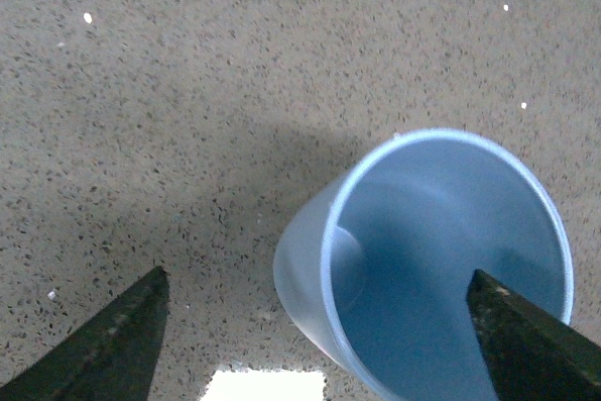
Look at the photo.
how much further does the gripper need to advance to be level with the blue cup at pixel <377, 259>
7.9cm
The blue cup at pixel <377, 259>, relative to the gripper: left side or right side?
right
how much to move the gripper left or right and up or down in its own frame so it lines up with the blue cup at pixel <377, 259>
right 3.9cm, down 5.2cm
